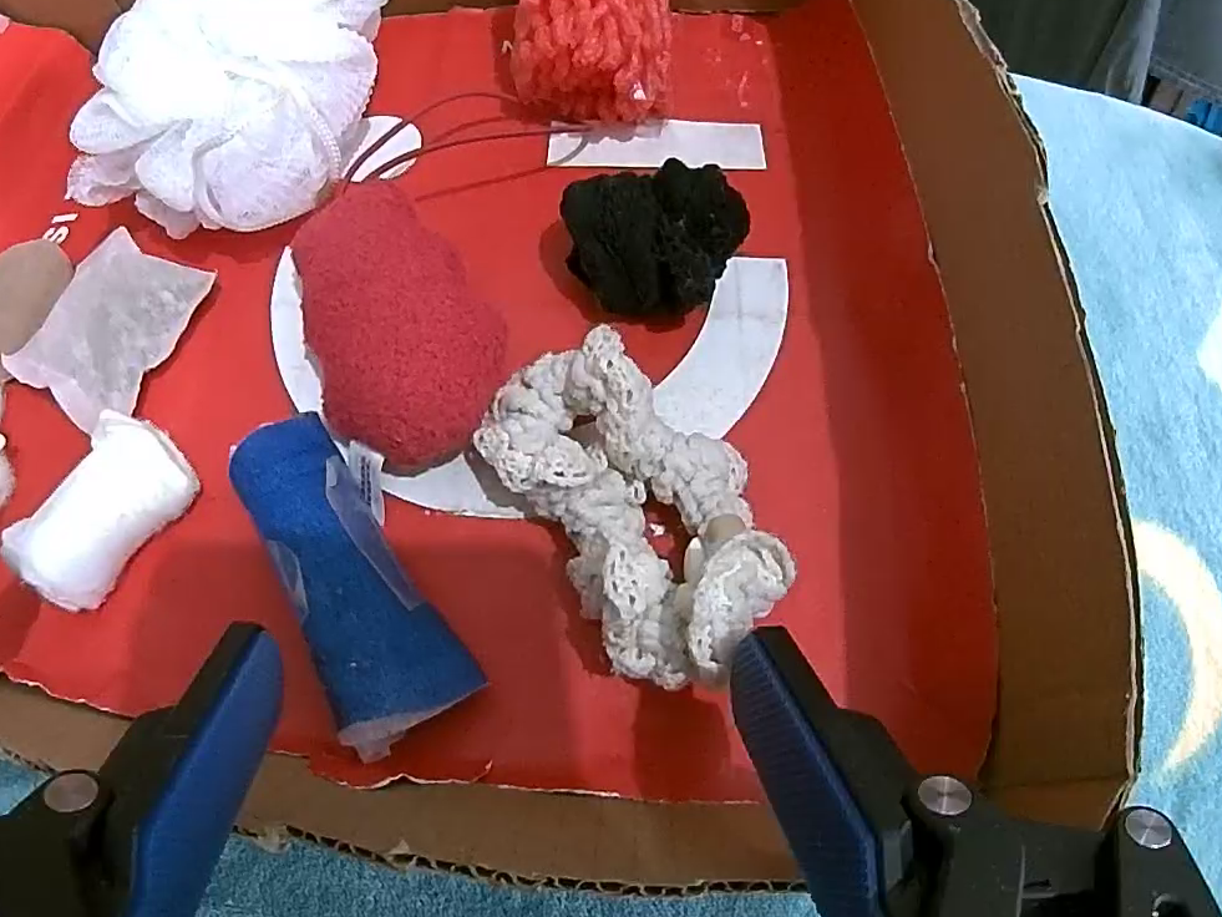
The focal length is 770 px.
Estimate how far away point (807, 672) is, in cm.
9.4
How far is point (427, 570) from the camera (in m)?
0.163
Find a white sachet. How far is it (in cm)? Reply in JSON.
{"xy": [118, 330], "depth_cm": 18.9}
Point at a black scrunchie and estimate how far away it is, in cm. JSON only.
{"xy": [654, 243], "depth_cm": 16.5}
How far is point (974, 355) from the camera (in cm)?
13.0
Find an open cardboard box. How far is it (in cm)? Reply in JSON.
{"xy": [1071, 343], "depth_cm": 9.2}
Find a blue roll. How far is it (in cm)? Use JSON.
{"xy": [361, 579], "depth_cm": 14.8}
